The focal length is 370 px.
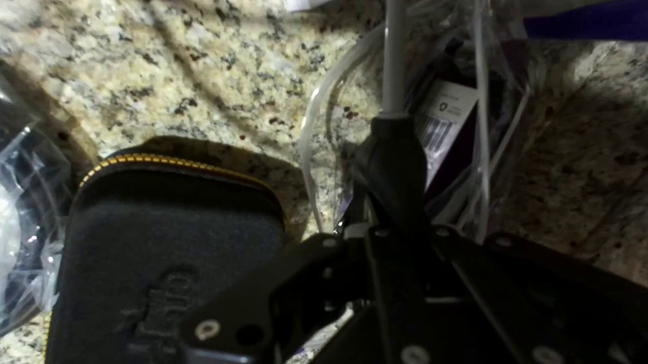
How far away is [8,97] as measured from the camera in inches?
6.45

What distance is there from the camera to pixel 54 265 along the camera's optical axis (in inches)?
6.84

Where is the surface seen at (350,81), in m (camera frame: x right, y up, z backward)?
(0.015, 0.063, -0.228)

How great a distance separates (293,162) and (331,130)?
0.103 ft

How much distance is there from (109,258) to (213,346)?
0.354 ft

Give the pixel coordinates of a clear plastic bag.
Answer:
[316,136]

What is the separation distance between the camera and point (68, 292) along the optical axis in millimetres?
163

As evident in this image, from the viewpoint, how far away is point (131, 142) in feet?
0.662

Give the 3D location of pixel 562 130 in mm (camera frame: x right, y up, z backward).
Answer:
(176, 39, -277)

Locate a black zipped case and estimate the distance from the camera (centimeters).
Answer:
(166, 242), 16.7 centimeters

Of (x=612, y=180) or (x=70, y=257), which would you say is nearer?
(x=70, y=257)

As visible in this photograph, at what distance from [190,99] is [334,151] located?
9.2cm

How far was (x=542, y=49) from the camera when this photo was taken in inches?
10.36

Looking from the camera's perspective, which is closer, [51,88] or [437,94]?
[51,88]

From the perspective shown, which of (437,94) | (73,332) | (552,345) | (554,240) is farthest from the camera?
(554,240)

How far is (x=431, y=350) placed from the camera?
0.230 feet

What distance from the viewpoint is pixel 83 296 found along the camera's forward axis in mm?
164

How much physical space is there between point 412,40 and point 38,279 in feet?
0.773

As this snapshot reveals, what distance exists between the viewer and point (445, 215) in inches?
8.88
